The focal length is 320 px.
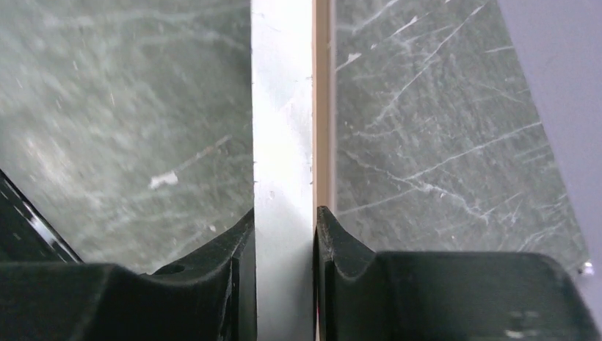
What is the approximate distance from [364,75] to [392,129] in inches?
3.55

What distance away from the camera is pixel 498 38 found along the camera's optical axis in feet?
1.72

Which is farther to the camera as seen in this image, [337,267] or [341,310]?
[337,267]

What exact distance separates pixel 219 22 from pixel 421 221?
16.08 inches

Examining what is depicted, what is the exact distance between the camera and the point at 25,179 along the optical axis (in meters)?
0.33

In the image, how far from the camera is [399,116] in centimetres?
47.5

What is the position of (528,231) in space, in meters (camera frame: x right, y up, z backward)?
(0.426, -0.114, -0.586)

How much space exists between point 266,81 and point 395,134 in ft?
1.32

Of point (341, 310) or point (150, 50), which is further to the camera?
point (150, 50)

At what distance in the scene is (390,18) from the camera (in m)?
0.46

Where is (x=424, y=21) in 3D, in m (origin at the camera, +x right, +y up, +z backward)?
(0.187, 0.224, -0.475)

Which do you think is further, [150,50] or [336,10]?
[336,10]

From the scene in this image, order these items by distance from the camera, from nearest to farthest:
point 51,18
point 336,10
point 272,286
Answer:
point 272,286 → point 51,18 → point 336,10

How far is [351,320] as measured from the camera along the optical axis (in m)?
0.05

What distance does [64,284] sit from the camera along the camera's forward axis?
3.2cm

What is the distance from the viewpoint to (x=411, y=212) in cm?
49.7

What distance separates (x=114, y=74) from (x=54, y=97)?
2.48 inches

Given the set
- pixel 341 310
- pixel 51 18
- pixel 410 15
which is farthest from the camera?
pixel 410 15

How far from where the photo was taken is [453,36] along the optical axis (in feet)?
1.62

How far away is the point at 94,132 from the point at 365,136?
1.111 ft

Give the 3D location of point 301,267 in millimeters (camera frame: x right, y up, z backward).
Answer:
(0, -33, -107)

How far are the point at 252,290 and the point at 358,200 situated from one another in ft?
1.24

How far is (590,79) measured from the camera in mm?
474
